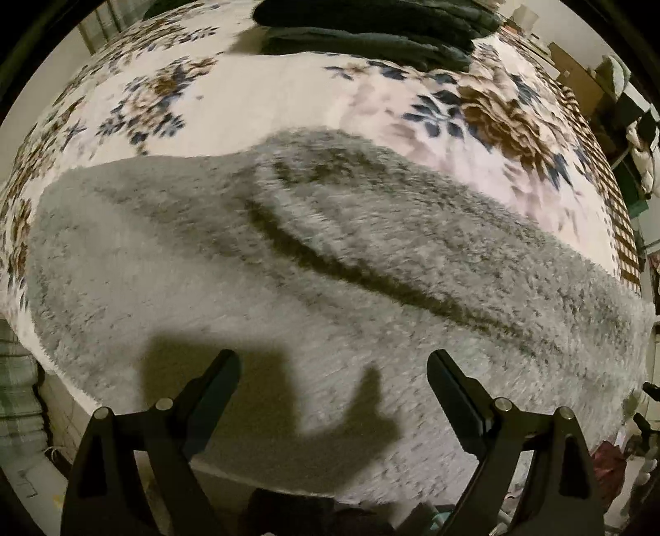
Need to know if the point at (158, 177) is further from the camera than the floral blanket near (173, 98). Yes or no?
no
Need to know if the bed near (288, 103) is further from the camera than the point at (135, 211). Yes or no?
yes
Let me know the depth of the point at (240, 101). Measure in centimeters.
~19.9 cm
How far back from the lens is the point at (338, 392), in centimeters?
~14.8 cm
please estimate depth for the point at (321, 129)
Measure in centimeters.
~19.0 cm
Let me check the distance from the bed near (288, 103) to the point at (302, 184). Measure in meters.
~0.119 m
